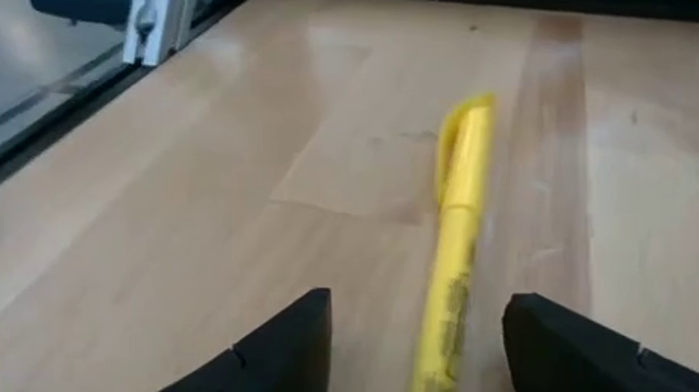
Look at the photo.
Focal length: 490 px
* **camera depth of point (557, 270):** 11.9 cm.
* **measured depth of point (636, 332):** 10.2 cm.
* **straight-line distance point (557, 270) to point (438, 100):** 6.6 cm.
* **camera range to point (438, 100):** 15.7 cm.
